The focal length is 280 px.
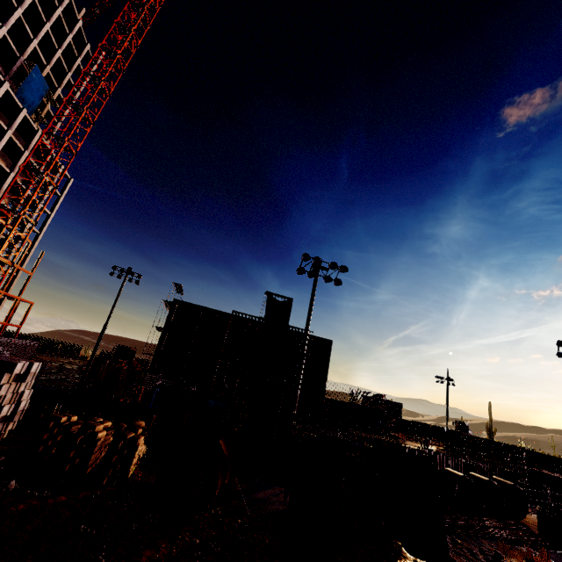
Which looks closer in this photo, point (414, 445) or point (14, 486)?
point (14, 486)

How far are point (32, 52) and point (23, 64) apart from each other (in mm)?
4341

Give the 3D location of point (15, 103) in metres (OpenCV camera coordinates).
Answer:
(-35.80, -23.97, 37.88)

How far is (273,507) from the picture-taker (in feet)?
33.7

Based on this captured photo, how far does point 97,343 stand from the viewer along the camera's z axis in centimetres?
2452

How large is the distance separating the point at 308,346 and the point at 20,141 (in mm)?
55786

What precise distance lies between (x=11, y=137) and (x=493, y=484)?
61952 mm

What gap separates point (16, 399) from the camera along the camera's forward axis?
11.0 meters

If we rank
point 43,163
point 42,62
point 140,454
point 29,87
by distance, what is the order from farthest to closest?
point 42,62
point 29,87
point 43,163
point 140,454

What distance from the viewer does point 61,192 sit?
52.2 meters

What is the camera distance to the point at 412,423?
161ft

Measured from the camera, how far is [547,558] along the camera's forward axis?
35.9 feet

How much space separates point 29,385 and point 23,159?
150ft

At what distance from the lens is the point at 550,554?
36.0 ft

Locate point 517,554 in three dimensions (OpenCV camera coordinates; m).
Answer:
(8.86, 10.24, 10.52)

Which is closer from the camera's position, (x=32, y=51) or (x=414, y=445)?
(x=414, y=445)

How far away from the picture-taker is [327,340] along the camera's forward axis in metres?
43.1

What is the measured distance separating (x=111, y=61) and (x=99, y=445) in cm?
4875

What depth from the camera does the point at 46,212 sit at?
50.1 meters

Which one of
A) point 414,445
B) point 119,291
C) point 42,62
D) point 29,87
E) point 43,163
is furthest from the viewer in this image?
point 42,62

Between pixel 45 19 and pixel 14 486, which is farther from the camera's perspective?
pixel 45 19

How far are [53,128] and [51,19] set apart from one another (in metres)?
15.9

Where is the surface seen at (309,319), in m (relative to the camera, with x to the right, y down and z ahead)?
(1.59, 2.13, 15.65)
